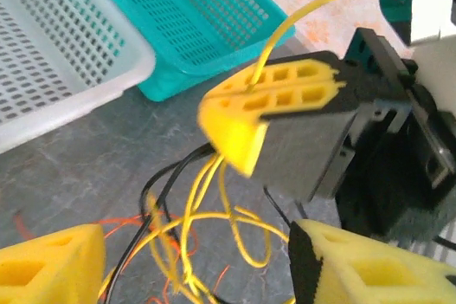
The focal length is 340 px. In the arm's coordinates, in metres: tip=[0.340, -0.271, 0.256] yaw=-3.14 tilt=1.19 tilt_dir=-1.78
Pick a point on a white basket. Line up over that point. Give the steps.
White basket: pixel (61, 53)
Going straight down, the gripper lands: below the image
Error right in the image: about -0.068 m
Error up in the image: about 0.272 m
Image right, in the arm's axes = (cos(yaw), sin(yaw)) = (cos(-3.14), sin(-3.14)) = (-1.000, -0.002)
Image up, in the arm's axes = (-sin(yaw), cos(yaw)) = (0.002, -1.000)
Move = error right * image right + error up * image up = -0.068 * (-1.000, -0.002) + 0.272 * (0.002, -1.000) = (0.069, -0.272) m
Goal = tip + move = (0.340, -0.271) + (0.069, -0.272) = (0.409, -0.543) m
Length of the move = sqrt(0.069^2 + (-0.272)^2) = 0.281 m
Lined up already (within 0.02 m)? 0.281 >= 0.02, so no
